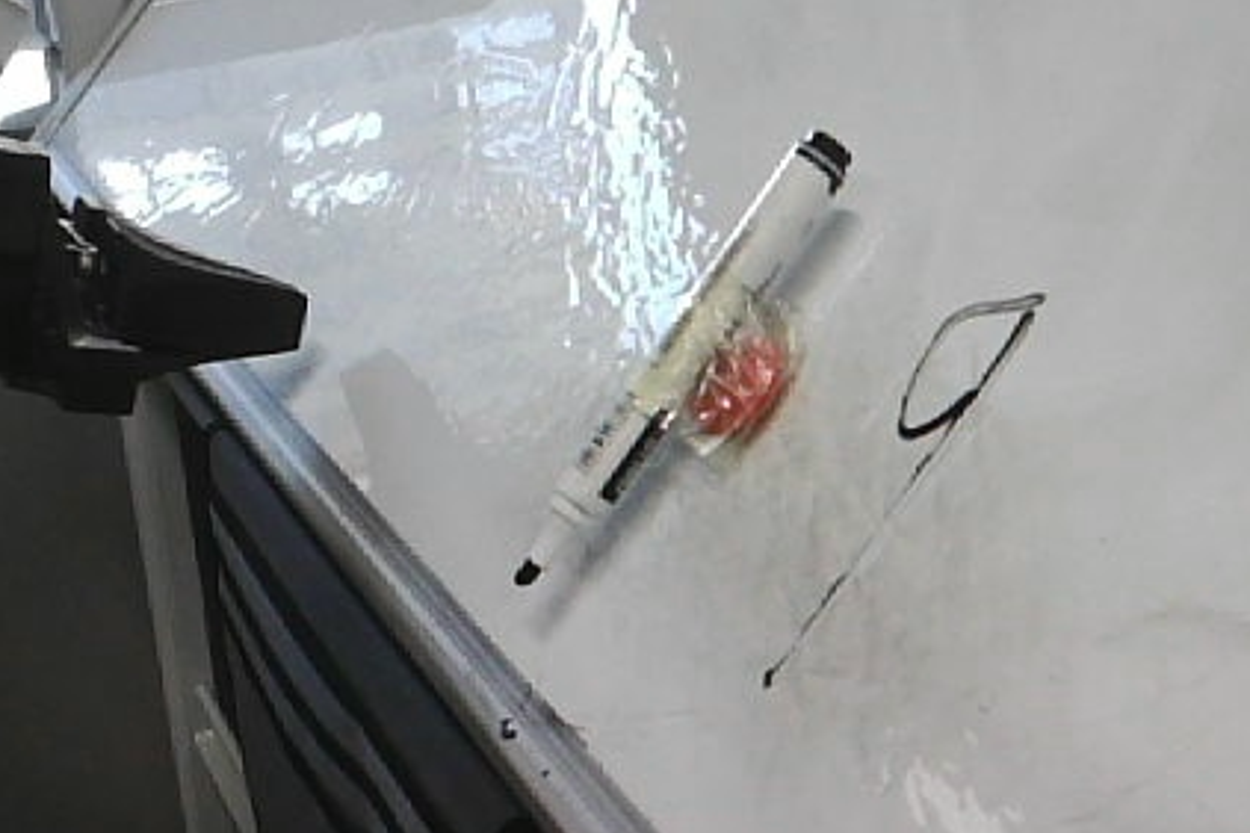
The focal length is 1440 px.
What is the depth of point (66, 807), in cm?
115.1
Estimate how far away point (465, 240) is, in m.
0.504
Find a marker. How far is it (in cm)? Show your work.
Location: (778, 220)
Endpoints: (529, 582), (834, 143)
Apparent size = sqrt((834 - 529)^2 + (582 - 143)^2) = 535 px
Real size: about 13.9 cm
Depth = focal length * real size / apparent size = 1440 * 13.9 / 535 = 37.4 cm
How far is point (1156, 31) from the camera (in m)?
0.341
